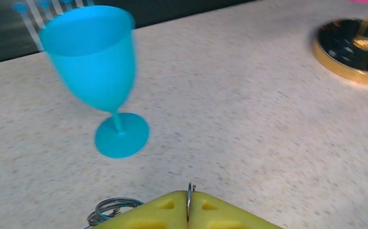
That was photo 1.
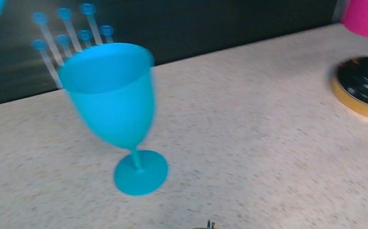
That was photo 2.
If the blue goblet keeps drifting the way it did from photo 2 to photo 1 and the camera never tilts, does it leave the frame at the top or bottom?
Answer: top
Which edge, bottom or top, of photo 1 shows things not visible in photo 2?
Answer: bottom
